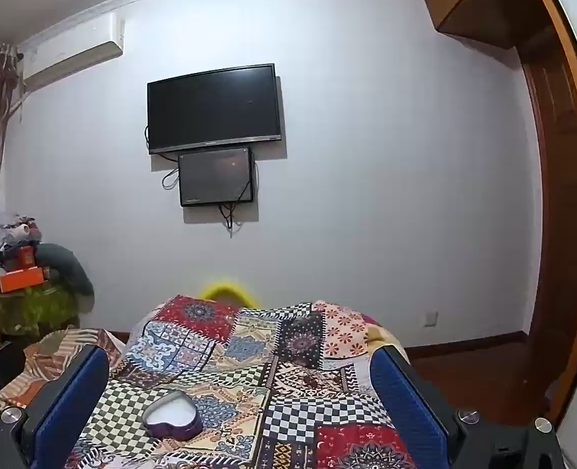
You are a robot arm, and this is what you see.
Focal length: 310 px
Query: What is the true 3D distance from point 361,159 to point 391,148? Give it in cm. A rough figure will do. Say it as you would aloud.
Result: Nineteen centimetres.
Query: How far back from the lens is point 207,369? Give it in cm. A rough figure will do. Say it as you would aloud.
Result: Seventy-two centimetres.
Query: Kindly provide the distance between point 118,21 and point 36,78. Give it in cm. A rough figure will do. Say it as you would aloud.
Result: Seventy-five centimetres.
